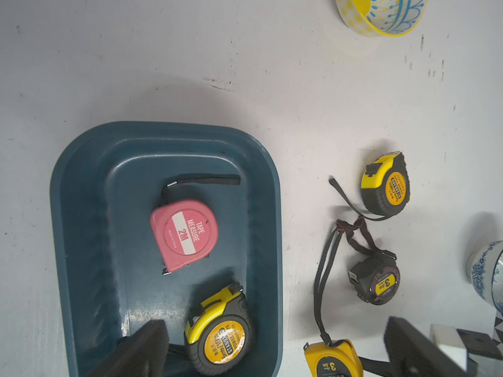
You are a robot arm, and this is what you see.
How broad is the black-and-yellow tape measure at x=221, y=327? Around 6.9 centimetres across.
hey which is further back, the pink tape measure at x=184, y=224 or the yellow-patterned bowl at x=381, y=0 The yellow-patterned bowl lies farther out.
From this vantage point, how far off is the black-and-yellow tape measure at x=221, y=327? Roughly 23.5 centimetres.
